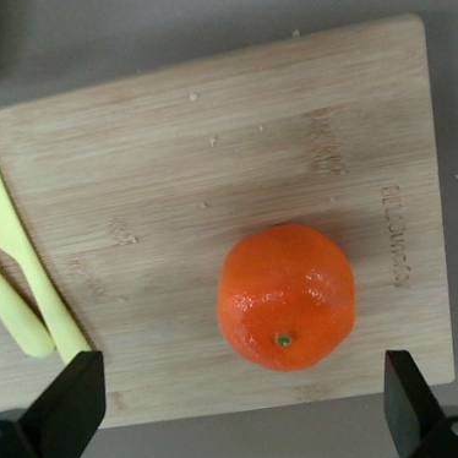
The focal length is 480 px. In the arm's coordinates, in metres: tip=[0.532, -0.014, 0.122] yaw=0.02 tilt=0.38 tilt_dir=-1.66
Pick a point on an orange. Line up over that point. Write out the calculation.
Orange: at (287, 295)
Going straight down, the gripper lands at: (264, 206)
Gap right in the picture ≈ 0.013 m
Gap up in the picture ≈ -0.016 m
Picture right, in the arm's axes = (cos(yaw), sin(yaw)) = (cos(0.02), sin(0.02)) = (1.000, 0.020)
Picture up, in the arm's axes = (-sin(yaw), cos(yaw)) = (-0.020, 1.000)
Move = gap right × picture right + gap up × picture up = 0.013 × (1.000, 0.020) + (-0.016) × (-0.020, 1.000) = (0.013, -0.016) m
Target = tip + move = (0.532, -0.014) + (0.013, -0.016) = (0.545, -0.030) m
Distance to move = √(0.013² + (-0.016)²) = 0.021 m
Lined up before the move (within 0.02 m)? 0.021 ≥ 0.02, so no
